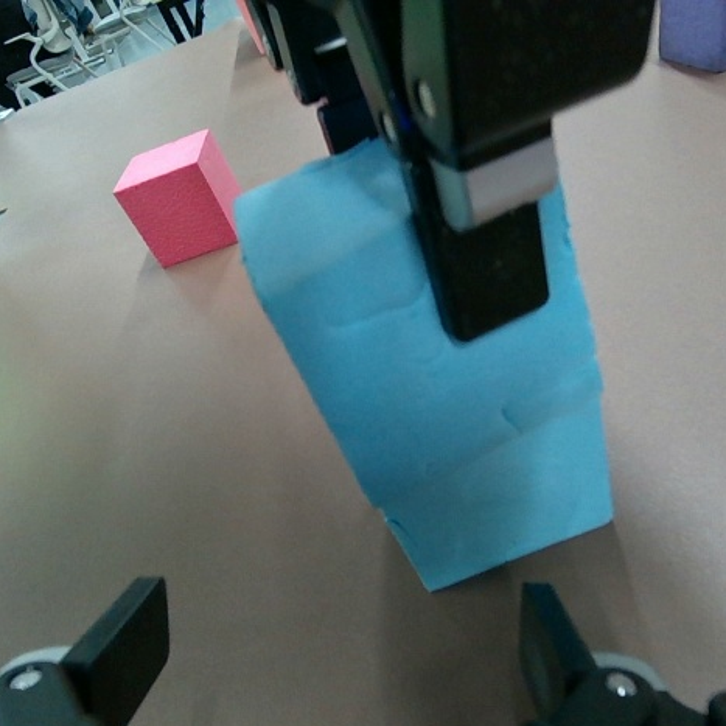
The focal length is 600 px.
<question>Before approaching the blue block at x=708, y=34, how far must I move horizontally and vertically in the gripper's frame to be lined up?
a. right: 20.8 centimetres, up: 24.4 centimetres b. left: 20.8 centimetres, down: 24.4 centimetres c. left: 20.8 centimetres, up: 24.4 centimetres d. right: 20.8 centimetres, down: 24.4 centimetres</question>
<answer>a</answer>
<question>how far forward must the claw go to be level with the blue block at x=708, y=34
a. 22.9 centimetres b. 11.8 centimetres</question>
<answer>a</answer>
